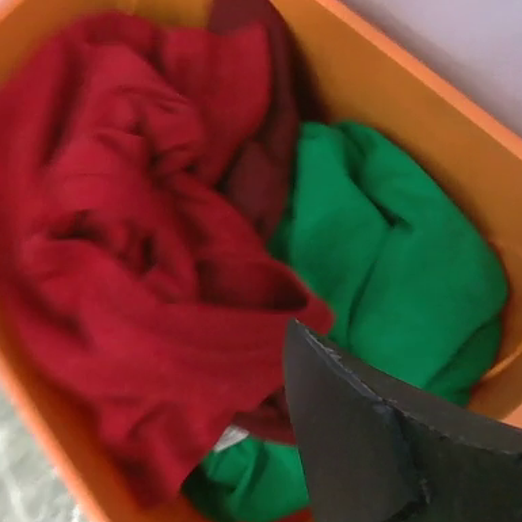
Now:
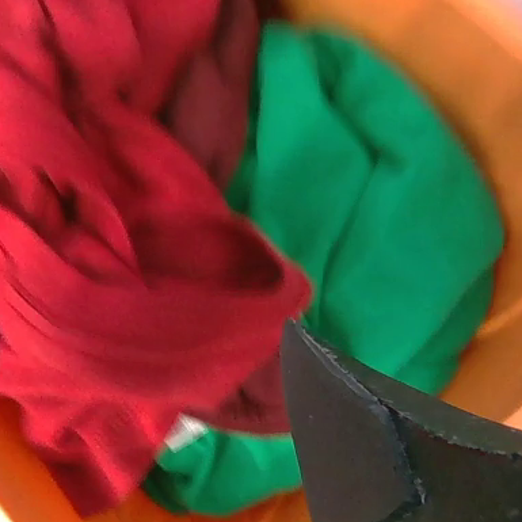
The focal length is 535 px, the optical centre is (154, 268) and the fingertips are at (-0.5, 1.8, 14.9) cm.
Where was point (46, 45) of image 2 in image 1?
[136, 131]
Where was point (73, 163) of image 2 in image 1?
[153, 217]
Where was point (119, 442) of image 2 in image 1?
[176, 441]
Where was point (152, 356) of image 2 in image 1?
[206, 363]
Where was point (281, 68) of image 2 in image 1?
[314, 153]
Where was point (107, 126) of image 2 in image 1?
[179, 192]
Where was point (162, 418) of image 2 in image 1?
[211, 420]
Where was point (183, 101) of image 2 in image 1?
[237, 176]
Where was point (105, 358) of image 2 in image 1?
[168, 366]
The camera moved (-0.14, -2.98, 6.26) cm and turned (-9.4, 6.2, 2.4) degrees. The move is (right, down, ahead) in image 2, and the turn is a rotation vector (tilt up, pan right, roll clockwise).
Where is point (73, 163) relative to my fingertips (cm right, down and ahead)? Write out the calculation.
Same point in image 1: (153, 217)
Lens distortion: small
Without the rotation = (153, 217) rotated by (9.4, -6.2, -2.4) degrees = (90, 127)
Parallax in y = 127 − 163 = -36 px
Pixels from centre = 127 − 268 = -141 px
Depth = (focal length × move down − pixels from centre × move ahead) / parallax = (535 × (-2.98) − (-141) × 6.26) / (-36) = (-1594.3 − (-882.66)) / (-36) = -711.64 / (-36) = 19.8 cm
Right of the camera = (x − centre x) × depth / focal length = (73 − 154) × 19.8 / 535 = -3.0 cm
Down from the camera = (y − centre y) × depth / focal length = (163 − 268) × 19.8 / 535 = -3.9 cm
From the fingertips = (right, down, depth) − fingertips = (-3.0, -3.9, 19.8) − (-0.5, 1.8, 14.9) = (-2.5, -5.7, 4.9) cm
Would closing now pinch that exact spot? no
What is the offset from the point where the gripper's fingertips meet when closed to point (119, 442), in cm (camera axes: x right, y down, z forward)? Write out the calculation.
Same point in image 1: (176, 441)
Lens distortion: small
Without the rotation = (176, 441) rotated by (9.4, -6.2, -2.4) degrees = (123, 348)
Parallax in y = 348 − 442 = -94 px
Pixels from centre = 348 − 268 = 80 px
Depth = (focal length × move down − pixels from centre × move ahead) / parallax = (535 × (-2.98) − 80 × 6.26) / (-94) = (-1594.3 − 500.8) / (-94) = -2095.1 / (-94) = 22.3 cm
Right of the camera = (x − centre x) × depth / focal length = (119 − 154) × 22.3 / 535 = -1.5 cm
Down from the camera = (y − centre y) × depth / focal length = (442 − 268) × 22.3 / 535 = 7.3 cm
From the fingertips = (right, down, depth) − fingertips = (-1.5, 7.3, 22.3) − (-0.5, 1.8, 14.9) = (-1.0, 5.5, 7.4) cm
Would closing now pinch that exact spot? no
